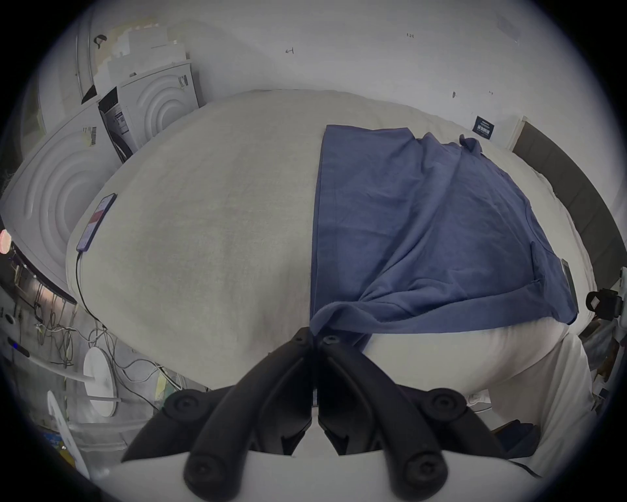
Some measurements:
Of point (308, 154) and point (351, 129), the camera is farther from point (351, 129).
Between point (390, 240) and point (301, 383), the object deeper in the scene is point (390, 240).
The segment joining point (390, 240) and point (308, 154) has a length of 206 millimeters.
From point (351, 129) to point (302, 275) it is 352 millimeters.
